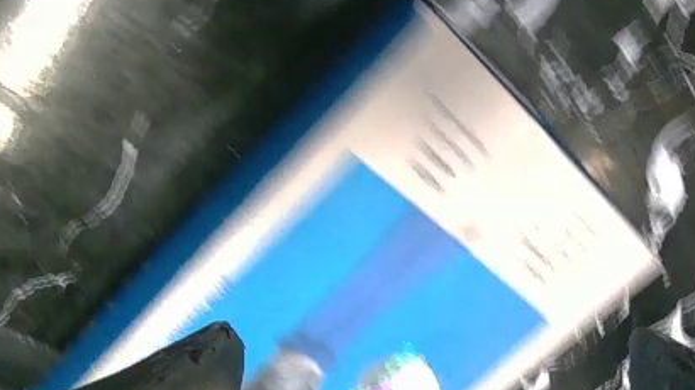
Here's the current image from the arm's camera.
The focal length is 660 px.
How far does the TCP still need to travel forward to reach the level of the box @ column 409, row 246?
In the pointing direction, the distance still to close between the jaws and the box @ column 409, row 246 is 1.8 inches.

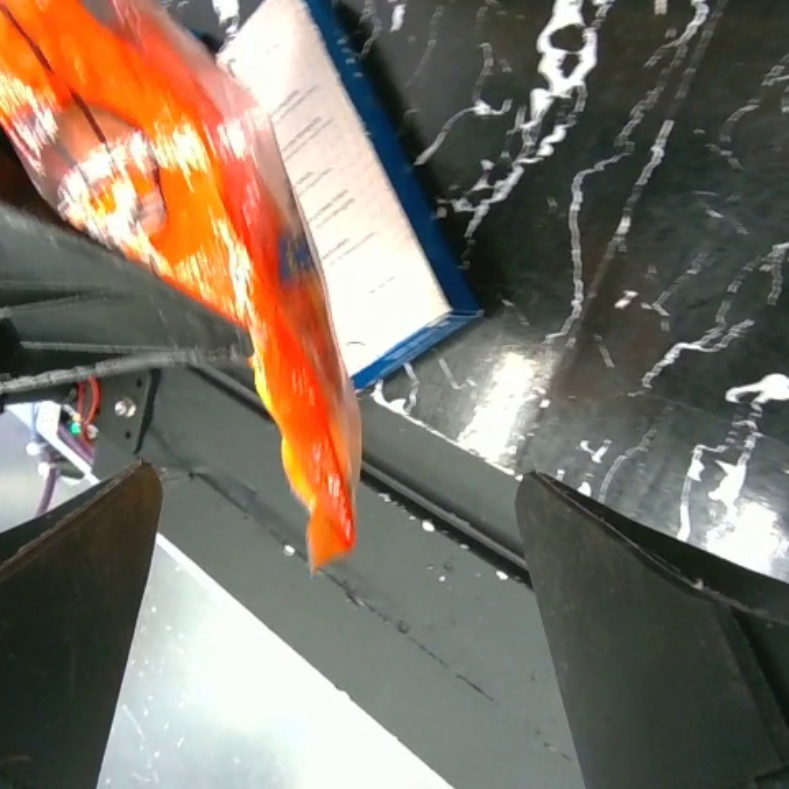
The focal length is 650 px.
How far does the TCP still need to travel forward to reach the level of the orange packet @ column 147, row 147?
In the pointing direction, the distance still to close between the jaws and the orange packet @ column 147, row 147 is 1.5 inches.

